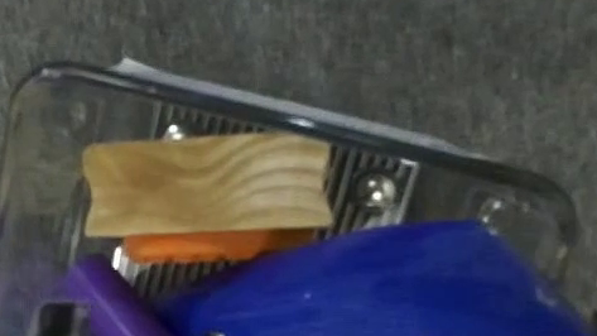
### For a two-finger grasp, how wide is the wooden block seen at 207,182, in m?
0.019

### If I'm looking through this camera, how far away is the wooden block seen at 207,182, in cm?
19.2

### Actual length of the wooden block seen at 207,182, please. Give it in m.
0.050

